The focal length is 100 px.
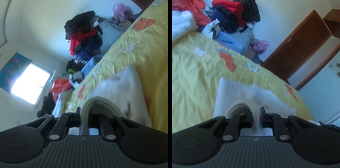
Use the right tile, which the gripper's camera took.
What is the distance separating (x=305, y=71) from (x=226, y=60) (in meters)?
2.528

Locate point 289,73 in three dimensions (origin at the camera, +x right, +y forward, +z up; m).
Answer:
(0.971, 2.722, 0.311)

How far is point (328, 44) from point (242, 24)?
2.331 metres

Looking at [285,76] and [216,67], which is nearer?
[216,67]

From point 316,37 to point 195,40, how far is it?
2.738 m

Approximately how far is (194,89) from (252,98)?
0.696 feet

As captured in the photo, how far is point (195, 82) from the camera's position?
0.242 meters

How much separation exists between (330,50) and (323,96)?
5.603 ft

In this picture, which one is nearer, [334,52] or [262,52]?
[334,52]

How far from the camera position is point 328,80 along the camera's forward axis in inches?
45.12

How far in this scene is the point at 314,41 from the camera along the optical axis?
2104 millimetres

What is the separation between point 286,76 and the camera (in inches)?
109.16

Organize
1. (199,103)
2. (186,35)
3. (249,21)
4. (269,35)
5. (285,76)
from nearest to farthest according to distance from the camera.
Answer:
1. (199,103)
2. (186,35)
3. (249,21)
4. (269,35)
5. (285,76)

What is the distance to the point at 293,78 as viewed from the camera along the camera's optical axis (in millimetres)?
2678

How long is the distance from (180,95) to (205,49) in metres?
0.252

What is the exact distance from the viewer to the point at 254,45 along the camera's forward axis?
192.7 cm

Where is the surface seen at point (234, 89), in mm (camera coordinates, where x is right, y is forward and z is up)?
(-76, 338, -18)

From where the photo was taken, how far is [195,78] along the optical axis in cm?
24.6

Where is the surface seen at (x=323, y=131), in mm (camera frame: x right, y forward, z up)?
(53, 56, -37)

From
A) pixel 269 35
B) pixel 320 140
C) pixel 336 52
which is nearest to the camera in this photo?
pixel 320 140

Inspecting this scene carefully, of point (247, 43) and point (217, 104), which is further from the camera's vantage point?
point (247, 43)

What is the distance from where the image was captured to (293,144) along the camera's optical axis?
0.168ft

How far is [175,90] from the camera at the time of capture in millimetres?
193
